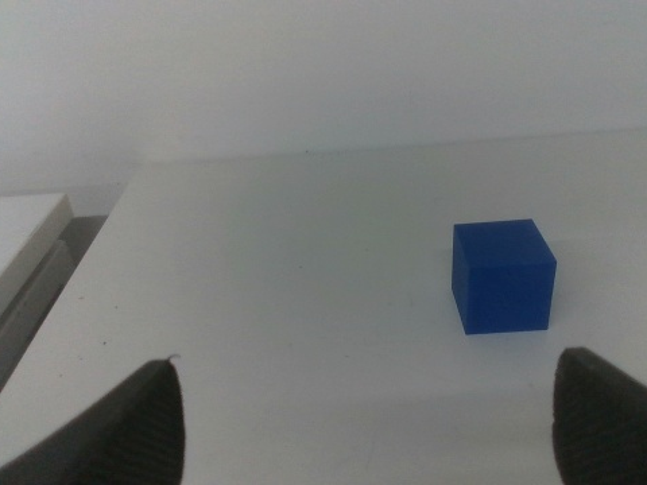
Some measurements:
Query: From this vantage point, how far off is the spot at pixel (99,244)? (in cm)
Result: The depth is 49.5 cm.
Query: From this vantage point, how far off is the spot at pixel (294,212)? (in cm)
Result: The depth is 51.5 cm.
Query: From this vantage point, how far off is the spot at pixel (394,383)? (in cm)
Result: The depth is 34.0 cm.
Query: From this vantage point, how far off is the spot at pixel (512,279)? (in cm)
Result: The depth is 34.6 cm.
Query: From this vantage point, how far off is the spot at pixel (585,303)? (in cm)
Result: The depth is 38.5 cm.
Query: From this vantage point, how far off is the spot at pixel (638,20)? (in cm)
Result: The depth is 55.3 cm.
